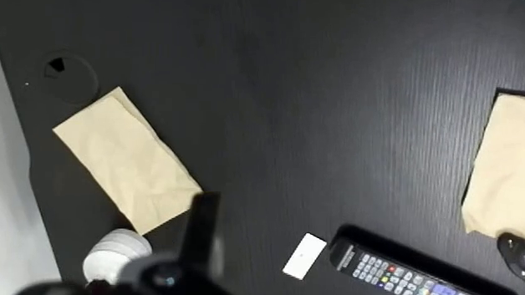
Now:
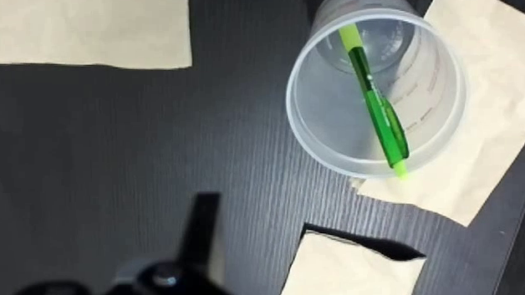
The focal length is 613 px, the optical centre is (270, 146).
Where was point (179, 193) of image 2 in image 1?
[389, 73]
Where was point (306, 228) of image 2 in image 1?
[498, 92]
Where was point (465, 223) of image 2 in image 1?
out of view
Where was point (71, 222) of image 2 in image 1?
[300, 108]
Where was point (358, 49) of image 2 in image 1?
out of view
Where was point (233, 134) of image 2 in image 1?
[435, 14]
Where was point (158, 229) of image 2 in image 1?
[371, 106]
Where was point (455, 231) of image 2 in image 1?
out of view
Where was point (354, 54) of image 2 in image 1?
out of view
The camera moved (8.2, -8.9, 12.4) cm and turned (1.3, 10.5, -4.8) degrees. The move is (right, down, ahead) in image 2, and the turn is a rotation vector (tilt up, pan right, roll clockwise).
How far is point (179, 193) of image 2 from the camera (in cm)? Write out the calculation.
Same point in image 1: (389, 73)
Lens distortion: small
With the camera's turn undone = (389, 73) rotated by (-1.3, -10.5, 4.8) degrees = (280, 94)
Parallax in x = 280 − 179 = 101 px
Pixels from centre = 280 − 270 = 10 px
Depth = (focal length × move right − pixels from centre × move ahead) / parallax = (613 × 8.2 − 10 × 12.4) / 101 = (5026.6 − 124) / 101 = 4902.6 / 101 = 48.5 cm
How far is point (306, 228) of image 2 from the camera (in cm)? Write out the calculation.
Same point in image 1: (498, 92)
Lens distortion: small
With the camera's turn undone = (498, 92) rotated by (-1.3, -10.5, 4.8) degrees = (380, 122)
Parallax in y = 122 − 228 = -106 px
Pixels from centre = 122 − 146 = -24 px
Depth = (focal length × move down − pixels from centre × move ahead) / parallax = (613 × (-8.9) − (-24) × 12.4) / (-106) = (-5455.7 − (-297.6)) / (-106) = -5158.1 / (-106) = 48.7 cm
